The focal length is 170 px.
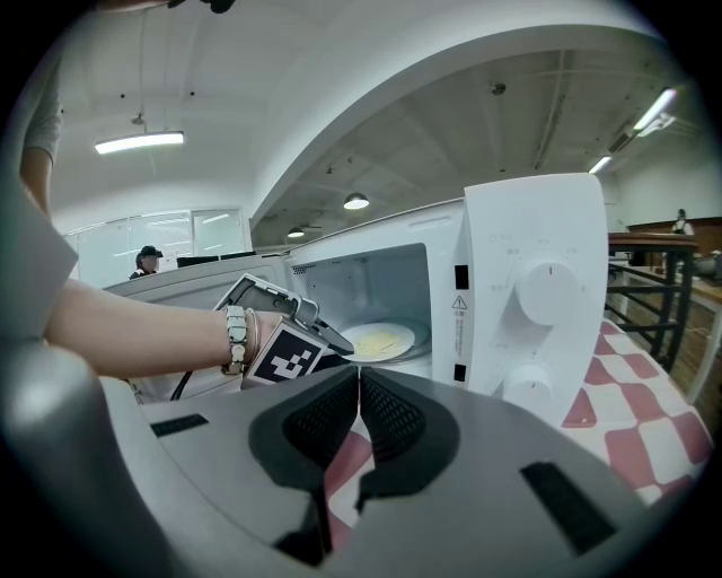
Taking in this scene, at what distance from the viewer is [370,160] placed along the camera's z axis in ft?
10.72

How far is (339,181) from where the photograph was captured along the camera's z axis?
3.76 meters

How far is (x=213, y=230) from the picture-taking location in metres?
2.29

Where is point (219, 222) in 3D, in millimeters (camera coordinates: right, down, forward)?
(-2501, -1120, 2348)

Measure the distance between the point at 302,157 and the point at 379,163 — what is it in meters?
2.66

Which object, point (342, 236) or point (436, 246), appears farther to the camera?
point (342, 236)

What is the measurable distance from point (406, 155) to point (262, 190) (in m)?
3.06

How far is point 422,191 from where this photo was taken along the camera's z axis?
4698 millimetres

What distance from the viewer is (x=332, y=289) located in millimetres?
444

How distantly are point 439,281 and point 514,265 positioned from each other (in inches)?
2.83

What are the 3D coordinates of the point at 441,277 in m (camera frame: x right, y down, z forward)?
(0.075, -0.009, 0.152)

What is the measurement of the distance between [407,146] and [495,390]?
162.96 inches

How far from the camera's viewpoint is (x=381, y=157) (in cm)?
318.6

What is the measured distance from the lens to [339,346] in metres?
0.22

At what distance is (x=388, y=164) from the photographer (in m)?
3.46

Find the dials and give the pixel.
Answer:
(547, 291)

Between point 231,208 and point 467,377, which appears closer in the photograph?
point 467,377
